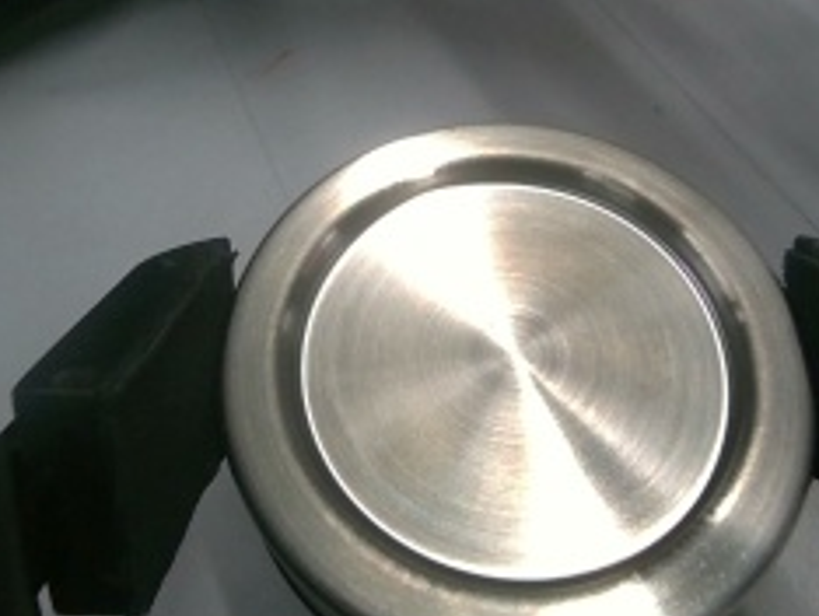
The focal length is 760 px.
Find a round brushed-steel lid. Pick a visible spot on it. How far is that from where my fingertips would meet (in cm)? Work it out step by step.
Where the fingertips would meet: pixel (499, 285), depth: about 11.2 cm
Round brushed-steel lid: pixel (519, 411), depth: about 7.9 cm
Forward = object depth - fingertip depth = 7.9 - 11.2 = -3.3 cm
Right of the fingertips: about -0.1 cm
Down from the fingertips: about 1.1 cm
Total distance = sqrt(forward^2 + right^2 + down^2) = sqrt((-3.3)^2 + (-0.1)^2 + 1.1^2) = 3.5 cm
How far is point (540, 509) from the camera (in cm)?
7.3
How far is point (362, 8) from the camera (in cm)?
19.5
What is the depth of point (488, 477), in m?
0.075
